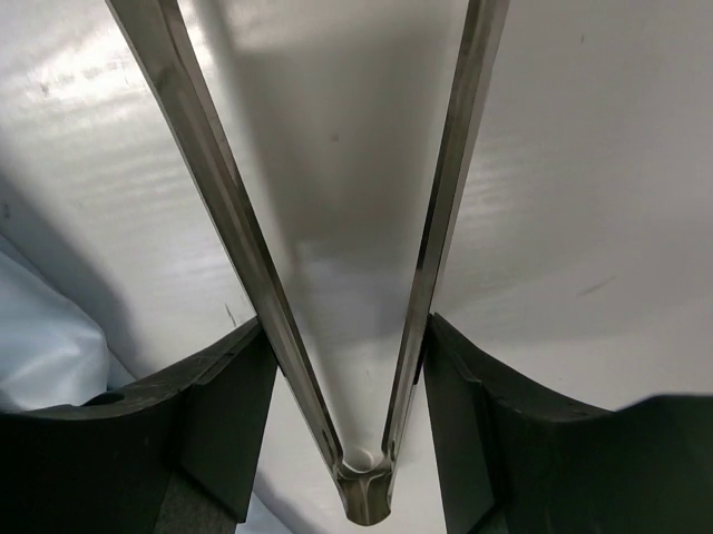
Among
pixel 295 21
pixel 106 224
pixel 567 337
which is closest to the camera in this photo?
pixel 295 21

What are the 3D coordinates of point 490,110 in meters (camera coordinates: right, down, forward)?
(0.031, -0.039, 0.110)

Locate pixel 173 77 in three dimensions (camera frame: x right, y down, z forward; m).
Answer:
(-0.044, -0.042, 0.098)

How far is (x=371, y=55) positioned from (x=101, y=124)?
6.9 centimetres

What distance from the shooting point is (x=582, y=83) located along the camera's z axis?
107 millimetres

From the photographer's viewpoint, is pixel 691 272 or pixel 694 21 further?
pixel 691 272

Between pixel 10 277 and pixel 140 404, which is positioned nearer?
pixel 140 404

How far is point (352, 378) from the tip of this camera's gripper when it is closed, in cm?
3.1

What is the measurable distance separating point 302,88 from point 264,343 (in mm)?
71

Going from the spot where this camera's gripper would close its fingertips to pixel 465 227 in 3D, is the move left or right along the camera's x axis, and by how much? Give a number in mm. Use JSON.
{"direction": "right", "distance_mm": 35}

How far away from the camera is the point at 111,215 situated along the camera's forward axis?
12.3cm

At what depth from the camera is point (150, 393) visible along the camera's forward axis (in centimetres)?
7.8

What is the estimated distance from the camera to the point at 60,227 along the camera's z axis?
4.93 inches

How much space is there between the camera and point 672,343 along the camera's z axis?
16.1 cm

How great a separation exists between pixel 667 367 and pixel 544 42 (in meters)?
0.138

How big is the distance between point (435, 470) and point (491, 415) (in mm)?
159

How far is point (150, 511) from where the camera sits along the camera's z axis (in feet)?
0.223

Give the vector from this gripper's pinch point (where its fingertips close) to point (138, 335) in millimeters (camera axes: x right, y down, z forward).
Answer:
(-73, 6, 1)

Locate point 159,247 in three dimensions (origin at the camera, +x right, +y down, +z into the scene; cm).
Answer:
(-6.2, -0.5, 13.0)

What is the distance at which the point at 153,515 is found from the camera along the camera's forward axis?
0.069 meters

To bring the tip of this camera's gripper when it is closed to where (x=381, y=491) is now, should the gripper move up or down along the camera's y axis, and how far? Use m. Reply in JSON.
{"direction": "down", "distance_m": 0.074}

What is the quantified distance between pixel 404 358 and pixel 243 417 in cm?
6.5

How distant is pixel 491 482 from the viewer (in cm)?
6.5

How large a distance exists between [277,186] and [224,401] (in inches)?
2.27

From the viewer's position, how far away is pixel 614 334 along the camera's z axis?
15.8 cm

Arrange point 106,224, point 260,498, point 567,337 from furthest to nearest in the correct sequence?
point 260,498 > point 567,337 > point 106,224
